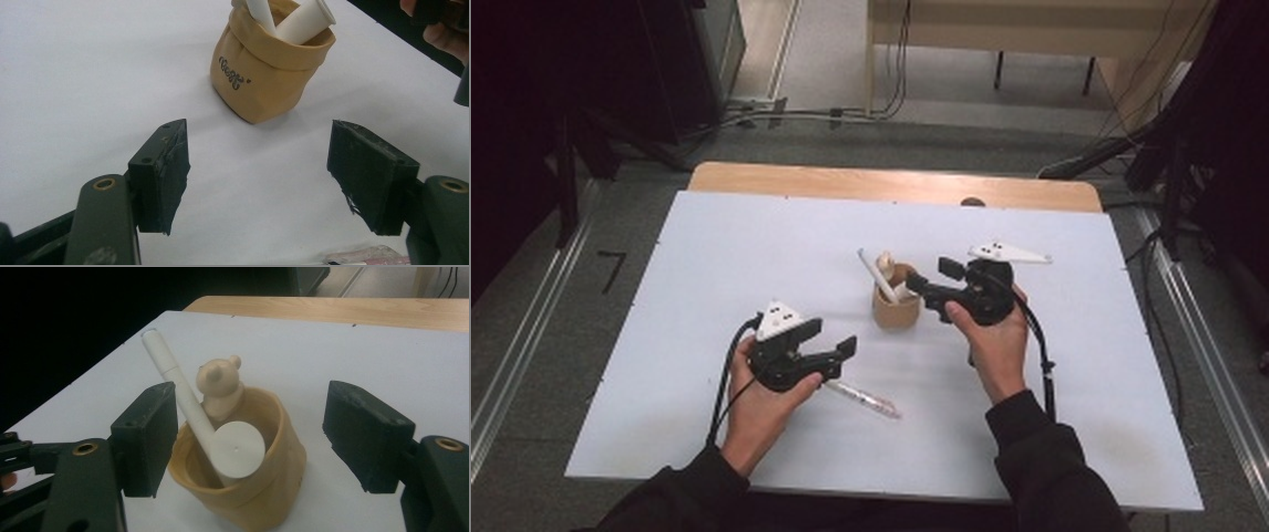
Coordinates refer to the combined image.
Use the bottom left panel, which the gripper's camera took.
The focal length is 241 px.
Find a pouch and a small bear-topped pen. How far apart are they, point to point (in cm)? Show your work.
Pouch: pixel (249, 487), depth ≈ 12.0 cm
Small bear-topped pen: pixel (221, 387), depth ≈ 14.6 cm
Difference in the image plane ≈ 5.4 cm
Depth difference = 14.6 - 12.0 = 2.6 cm
Straight-line distance = √(difference in the image plane² + depth difference²) = √(5.4² + 2.6²) = 6.0 cm
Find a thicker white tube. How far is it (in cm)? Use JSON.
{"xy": [238, 449], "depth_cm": 11.4}
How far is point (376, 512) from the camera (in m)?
0.155
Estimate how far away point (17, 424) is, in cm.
38.1
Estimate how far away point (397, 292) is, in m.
1.436
